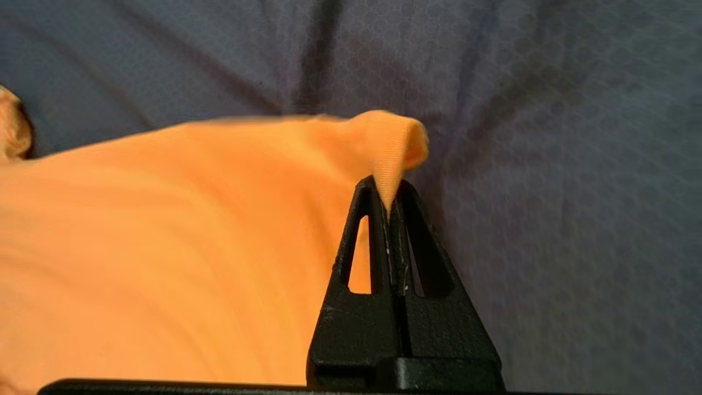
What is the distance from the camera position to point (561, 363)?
0.459ft

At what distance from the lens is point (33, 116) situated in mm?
301

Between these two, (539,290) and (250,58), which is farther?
(250,58)

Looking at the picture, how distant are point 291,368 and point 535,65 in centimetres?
18.0

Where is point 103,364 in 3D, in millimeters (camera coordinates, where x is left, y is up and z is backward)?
(182, -120, -254)

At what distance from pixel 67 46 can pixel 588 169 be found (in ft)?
1.173

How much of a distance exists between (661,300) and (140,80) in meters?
0.305

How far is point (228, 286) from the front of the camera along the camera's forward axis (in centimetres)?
19.6

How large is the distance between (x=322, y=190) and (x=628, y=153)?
12.0cm

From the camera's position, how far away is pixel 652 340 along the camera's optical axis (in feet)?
0.421

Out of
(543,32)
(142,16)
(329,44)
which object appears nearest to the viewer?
(543,32)

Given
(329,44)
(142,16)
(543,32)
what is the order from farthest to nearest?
(142,16) > (329,44) > (543,32)

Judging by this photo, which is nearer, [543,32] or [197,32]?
[543,32]

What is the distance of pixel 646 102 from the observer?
0.128 metres

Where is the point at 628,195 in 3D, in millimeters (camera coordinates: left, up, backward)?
(-102, 1, -130)

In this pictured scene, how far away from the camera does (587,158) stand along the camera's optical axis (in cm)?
13.6

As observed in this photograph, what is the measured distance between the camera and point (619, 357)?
13.2 cm

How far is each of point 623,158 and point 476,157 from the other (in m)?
0.052

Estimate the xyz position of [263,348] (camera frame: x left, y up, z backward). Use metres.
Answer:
(0.048, -0.080, -0.187)

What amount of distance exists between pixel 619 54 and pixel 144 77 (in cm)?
26.5

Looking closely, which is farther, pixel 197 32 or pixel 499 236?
pixel 197 32

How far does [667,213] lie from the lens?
125mm

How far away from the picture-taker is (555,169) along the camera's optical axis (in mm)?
140
